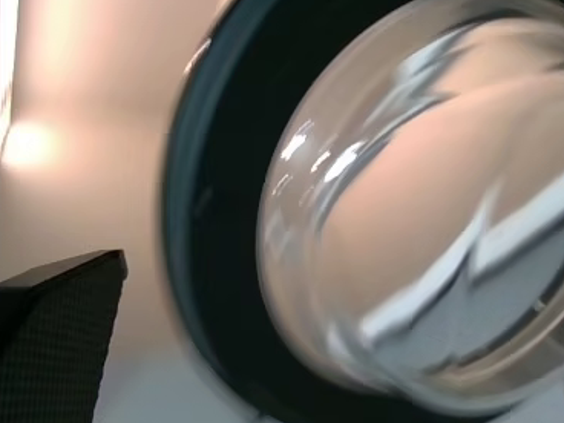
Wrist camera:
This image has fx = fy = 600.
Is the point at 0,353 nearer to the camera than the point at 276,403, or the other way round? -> The nearer one is the point at 0,353.
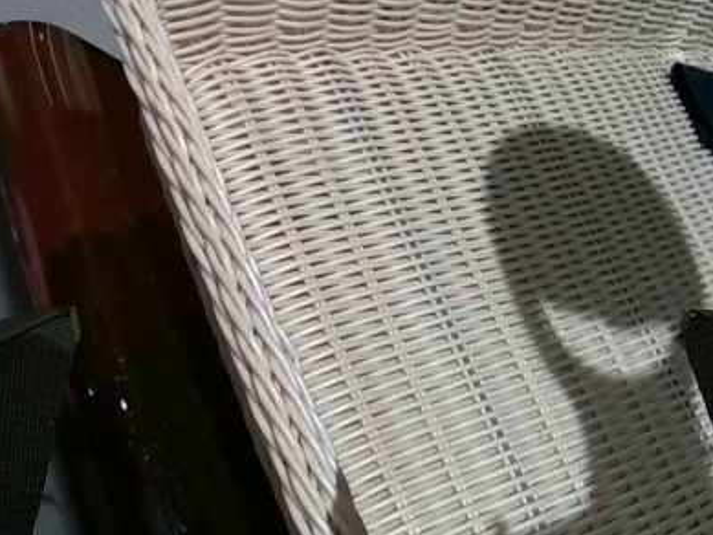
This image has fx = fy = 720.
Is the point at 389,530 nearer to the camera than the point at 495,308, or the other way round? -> The nearer one is the point at 389,530.
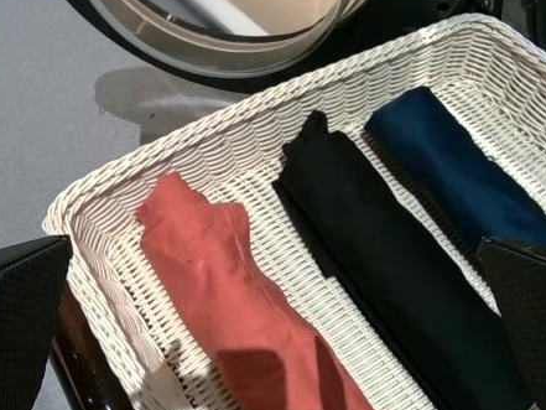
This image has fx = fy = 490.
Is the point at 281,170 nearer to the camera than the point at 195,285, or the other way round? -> The nearer one is the point at 195,285.
